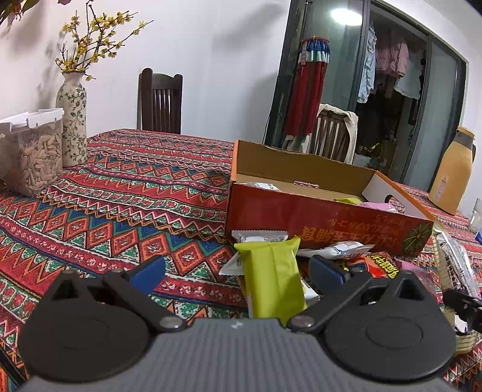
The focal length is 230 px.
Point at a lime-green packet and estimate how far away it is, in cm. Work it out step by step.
Location: (273, 277)
Endpoints: (244, 286), (301, 279)
Apparent size = √((301 − 244)² + (286 − 279)²) = 57 px
Physical size ≈ 4.5 cm
Distance from the camera = focal length × physical size / apparent size = 230 × 4.5 / 57 = 18.2 cm
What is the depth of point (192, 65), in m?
1.27
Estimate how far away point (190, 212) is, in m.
0.30
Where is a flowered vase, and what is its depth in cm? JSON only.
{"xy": [72, 121], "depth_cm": 33.1}
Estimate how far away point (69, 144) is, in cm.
34.6
